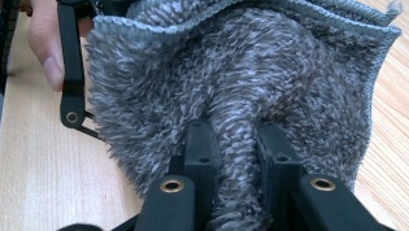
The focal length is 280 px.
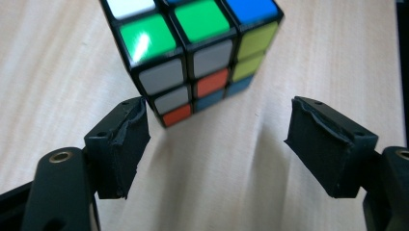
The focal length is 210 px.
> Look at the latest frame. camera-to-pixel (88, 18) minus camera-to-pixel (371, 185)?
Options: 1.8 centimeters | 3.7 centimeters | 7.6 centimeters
7.6 centimeters
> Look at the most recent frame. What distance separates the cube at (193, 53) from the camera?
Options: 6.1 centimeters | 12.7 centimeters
6.1 centimeters
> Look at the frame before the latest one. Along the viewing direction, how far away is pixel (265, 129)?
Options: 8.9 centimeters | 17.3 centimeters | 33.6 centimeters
8.9 centimeters
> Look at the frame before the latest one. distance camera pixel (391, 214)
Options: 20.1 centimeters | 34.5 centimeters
20.1 centimeters
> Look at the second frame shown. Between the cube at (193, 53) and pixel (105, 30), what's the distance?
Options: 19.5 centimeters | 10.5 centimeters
10.5 centimeters
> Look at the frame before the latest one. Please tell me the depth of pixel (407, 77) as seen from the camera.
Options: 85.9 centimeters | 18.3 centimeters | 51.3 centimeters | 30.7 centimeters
30.7 centimeters
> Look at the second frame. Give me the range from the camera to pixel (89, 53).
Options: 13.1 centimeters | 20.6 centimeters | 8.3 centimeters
13.1 centimeters
